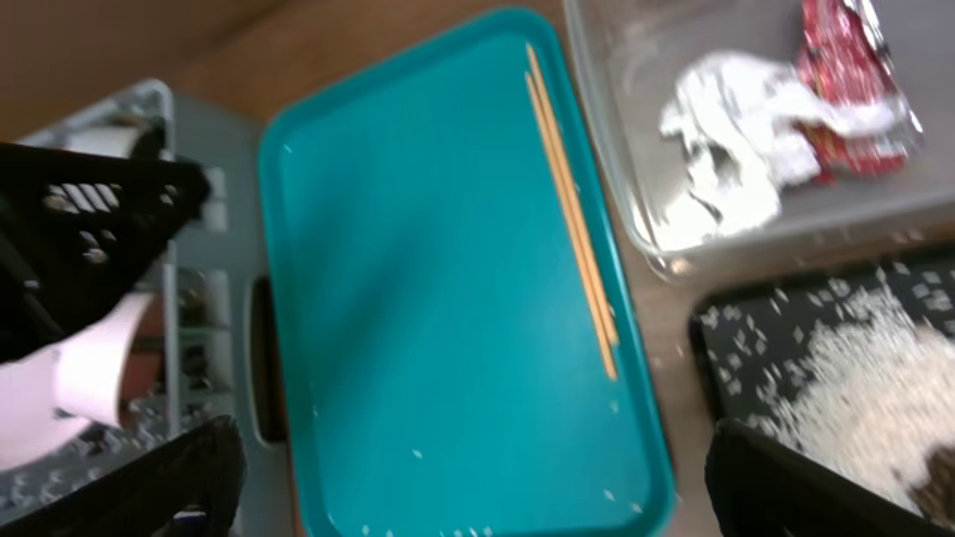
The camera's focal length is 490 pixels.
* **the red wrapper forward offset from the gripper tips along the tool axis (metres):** 0.230
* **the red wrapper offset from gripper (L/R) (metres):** 0.217 right
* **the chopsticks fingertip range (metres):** 0.287
